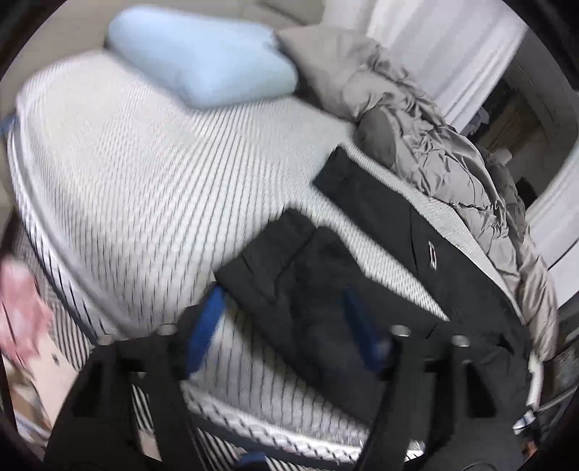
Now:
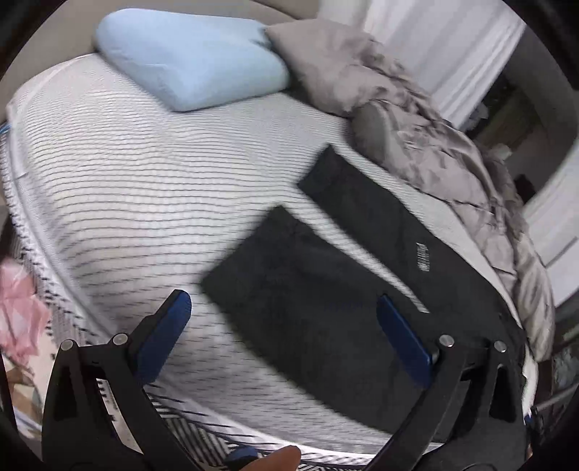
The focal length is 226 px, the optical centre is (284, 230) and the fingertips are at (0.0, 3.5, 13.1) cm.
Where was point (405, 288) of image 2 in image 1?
[419, 285]
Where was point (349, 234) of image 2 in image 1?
[363, 231]
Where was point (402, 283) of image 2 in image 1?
[416, 281]
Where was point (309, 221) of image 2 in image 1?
[325, 217]
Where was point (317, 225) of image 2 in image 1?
[333, 221]
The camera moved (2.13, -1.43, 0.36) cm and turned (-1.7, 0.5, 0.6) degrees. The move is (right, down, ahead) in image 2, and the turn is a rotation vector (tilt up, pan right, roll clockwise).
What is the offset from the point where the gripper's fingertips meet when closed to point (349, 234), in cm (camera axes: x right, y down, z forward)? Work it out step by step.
Match in image 1: (363, 231)
Lens distortion: too large to triangulate
Estimated depth ~ 31.3 cm
Right of the camera = (x - centre x) * depth / focal length = (349 - 284) * 31.3 / 226 = 9.0 cm
Down from the camera = (y - centre y) * depth / focal length = (234 - 230) * 31.3 / 226 = 0.6 cm
Offset = (right, down, depth) - fingertips = (9.0, 0.6, 31.3) - (0.0, 3.5, 13.1) = (9.0, -2.9, 18.2) cm
Between the fingers? no
